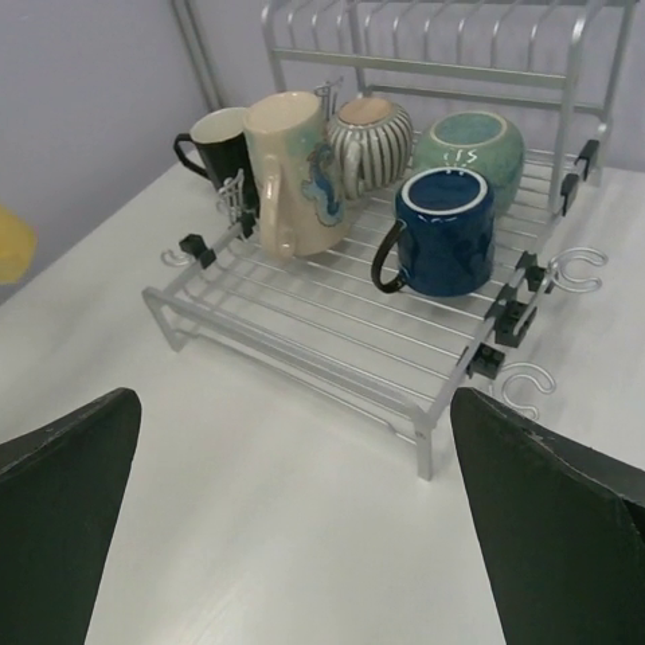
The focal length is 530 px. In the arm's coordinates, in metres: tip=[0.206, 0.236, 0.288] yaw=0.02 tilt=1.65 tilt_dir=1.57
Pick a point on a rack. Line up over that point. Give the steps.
Rack: at (393, 356)
Going straight down, the gripper lands: below the image
Gap right in the image ≈ 0.034 m
Gap up in the image ≈ 0.239 m
Image right, in the arm's axes = (cos(yaw), sin(yaw)) = (cos(0.02), sin(0.02)) = (1.000, 0.020)
Image up, in the arm's axes = (-sin(yaw), cos(yaw)) = (-0.020, 1.000)
Move = gap right × image right + gap up × image up = 0.034 × (1.000, 0.020) + 0.239 × (-0.020, 1.000) = (0.029, 0.240) m
New position = tip + move = (0.206, 0.236) + (0.029, 0.240) = (0.235, 0.476) m
Length of the move = √(0.029² + 0.240²) = 0.242 m
Lined up already (within 0.02 m)? 0.242 ≥ 0.02, so no
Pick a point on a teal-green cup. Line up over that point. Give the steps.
Teal-green cup: at (483, 141)
Going straight down, the gripper lands: below the image
Gap right in the image ≈ 0.143 m
Gap up in the image ≈ 0.366 m
Image right, in the arm's axes = (cos(yaw), sin(yaw)) = (cos(0.02), sin(0.02)) = (1.000, 0.020)
Image up, in the arm's axes = (-sin(yaw), cos(yaw)) = (-0.020, 1.000)
Move = gap right × image right + gap up × image up = 0.143 × (1.000, 0.020) + 0.366 × (-0.020, 1.000) = (0.136, 0.369) m
New position = tip + move = (0.206, 0.236) + (0.136, 0.369) = (0.342, 0.605) m
Length of the move = √(0.136² + 0.369²) = 0.393 m
Lined up already (within 0.02 m)? 0.393 ≥ 0.02, so no
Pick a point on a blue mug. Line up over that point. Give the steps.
Blue mug: at (440, 231)
Going straight down, the gripper lands: below the image
Gap right in the image ≈ 0.085 m
Gap up in the image ≈ 0.267 m
Image right, in the arm's axes = (cos(yaw), sin(yaw)) = (cos(0.02), sin(0.02)) = (1.000, 0.020)
Image up, in the arm's axes = (-sin(yaw), cos(yaw)) = (-0.020, 1.000)
Move = gap right × image right + gap up × image up = 0.085 × (1.000, 0.020) + 0.267 × (-0.020, 1.000) = (0.080, 0.269) m
New position = tip + move = (0.206, 0.236) + (0.080, 0.269) = (0.286, 0.505) m
Length of the move = √(0.080² + 0.269²) = 0.281 m
Lined up already (within 0.02 m)? 0.281 ≥ 0.02, so no
